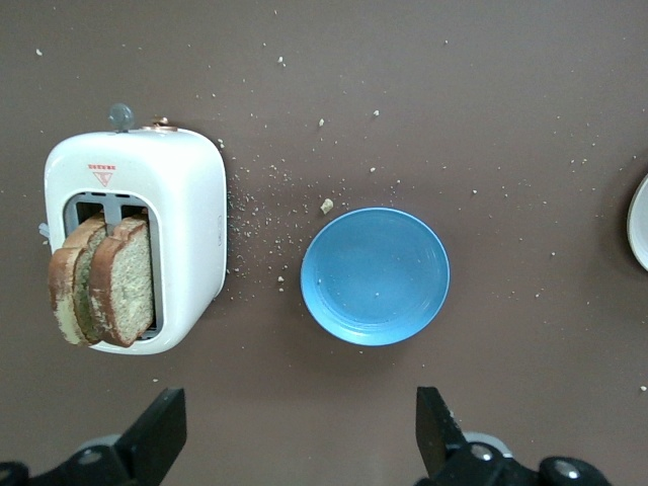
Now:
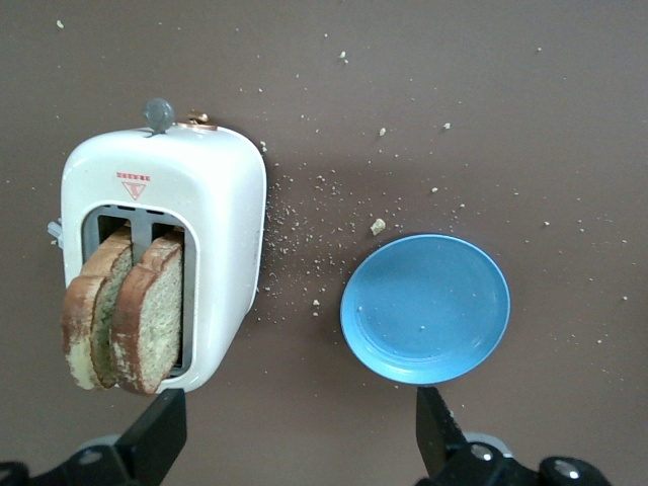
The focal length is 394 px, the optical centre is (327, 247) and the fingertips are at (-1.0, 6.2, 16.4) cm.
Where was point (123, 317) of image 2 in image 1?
[97, 275]
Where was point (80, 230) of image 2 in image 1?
[62, 215]
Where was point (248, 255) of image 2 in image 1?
[211, 234]
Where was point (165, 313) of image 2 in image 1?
[136, 278]
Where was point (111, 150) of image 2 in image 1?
[83, 147]
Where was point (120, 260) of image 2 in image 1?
[96, 237]
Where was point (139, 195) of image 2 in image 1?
[107, 182]
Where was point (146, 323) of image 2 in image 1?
[117, 281]
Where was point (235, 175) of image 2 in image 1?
[191, 165]
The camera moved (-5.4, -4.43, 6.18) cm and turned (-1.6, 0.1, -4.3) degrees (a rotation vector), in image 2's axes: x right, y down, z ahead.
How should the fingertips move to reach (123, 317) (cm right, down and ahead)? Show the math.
Match in image 1: (97, 275)
Lens distortion: small
With the camera's turn undone = (97, 275) rotated by (1.6, -0.1, 4.3) degrees = (95, 247)
Disparity in y = 247 - 317 = -70 px
Pixels from centre = 247 - 247 = 0 px
Depth = (focal length * move down - pixels from centre * move ahead) / disparity = (394 * (-4.43) - 0 * 6.18) / (-70) = (-1745.42 - 0) / (-70) = -1745.42 / (-70) = 24.9 cm
Right of the camera ≈ -13.0 cm
Down from the camera ≈ 4.5 cm
From the fingertips = (right, down, depth) - fingertips = (-13.0, 4.5, 24.9) - (-1.0, 6.2, 16.4) = (-12.0, -1.7, 8.5) cm
Would the fingertips close on that exact spot? no
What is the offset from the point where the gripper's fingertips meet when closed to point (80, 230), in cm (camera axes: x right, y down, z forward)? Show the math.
Match in image 1: (62, 215)
Lens distortion: small
With the camera's turn undone = (62, 215) rotated by (1.6, -0.1, 4.3) degrees = (64, 184)
Disparity in y = 184 - 230 = -46 px
Pixels from centre = 184 - 247 = -63 px
Depth = (focal length * move down - pixels from centre * move ahead) / disparity = (394 * (-4.43) - (-63) * 6.18) / (-46) = (-1745.42 - (-389.34)) / (-46) = -1356.08 / (-46) = 29.5 cm
Right of the camera ≈ -18.7 cm
Down from the camera ≈ -1.3 cm
From the fingertips = (right, down, depth) - fingertips = (-18.7, -1.3, 29.5) - (-1.0, 6.2, 16.4) = (-17.7, -7.5, 13.1) cm
Would the fingertips close on that exact spot? no
